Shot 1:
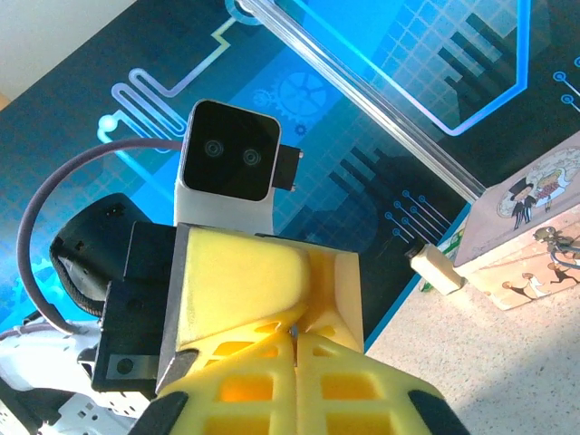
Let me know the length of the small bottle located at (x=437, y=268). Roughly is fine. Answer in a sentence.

The span of the small bottle located at (x=437, y=268) along its longest direction is 10 centimetres.

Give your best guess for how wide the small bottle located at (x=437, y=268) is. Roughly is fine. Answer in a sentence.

To grasp the small bottle located at (x=437, y=268), the gripper must open about 5 centimetres.

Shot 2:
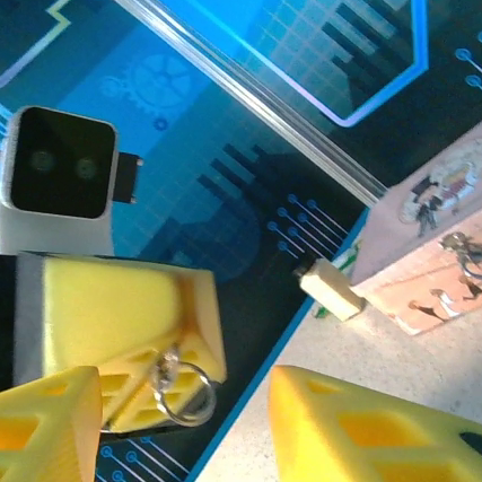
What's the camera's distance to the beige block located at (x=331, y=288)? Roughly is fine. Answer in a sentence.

The beige block located at (x=331, y=288) lies at roughly 61 centimetres from the camera.

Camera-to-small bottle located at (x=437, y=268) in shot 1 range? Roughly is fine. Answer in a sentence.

The z-distance from the camera to the small bottle located at (x=437, y=268) in shot 1 is 60 centimetres.

